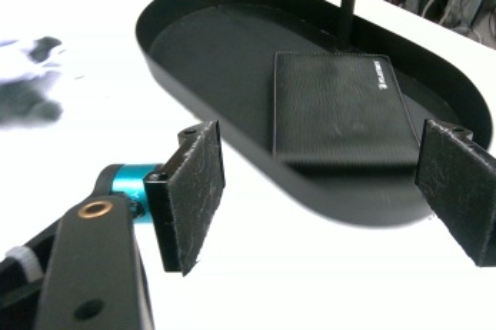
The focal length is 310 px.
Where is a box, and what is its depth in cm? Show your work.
Pixel: (339, 105)
Endpoints: (274, 111), (408, 114)
Size in pixels = √((408 - 274)² + (114 - 111)²) = 134 px
True size ≈ 9.3 cm
Depth = focal length × true size / size in pixels = 310 × 9.3 / 134 = 21.5 cm
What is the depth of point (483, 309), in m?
0.157
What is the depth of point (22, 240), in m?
0.172
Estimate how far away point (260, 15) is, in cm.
31.3
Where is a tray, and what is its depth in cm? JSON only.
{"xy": [329, 205], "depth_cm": 17.1}
